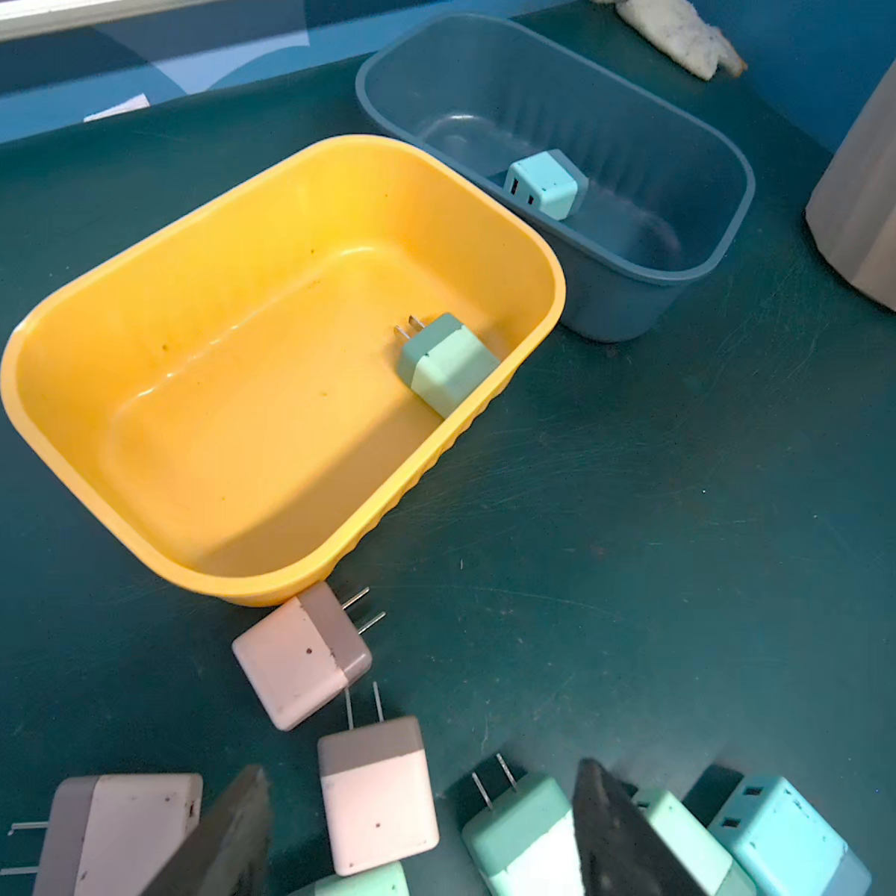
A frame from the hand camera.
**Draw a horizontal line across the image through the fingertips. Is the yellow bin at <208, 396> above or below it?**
above

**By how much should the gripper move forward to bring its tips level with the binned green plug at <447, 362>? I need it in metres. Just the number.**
0.195

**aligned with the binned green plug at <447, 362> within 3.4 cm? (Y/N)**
Y

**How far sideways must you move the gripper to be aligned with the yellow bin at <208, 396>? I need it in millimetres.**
left by 111

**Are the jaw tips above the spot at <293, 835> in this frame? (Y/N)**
Y

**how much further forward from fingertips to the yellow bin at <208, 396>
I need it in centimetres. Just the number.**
18.7

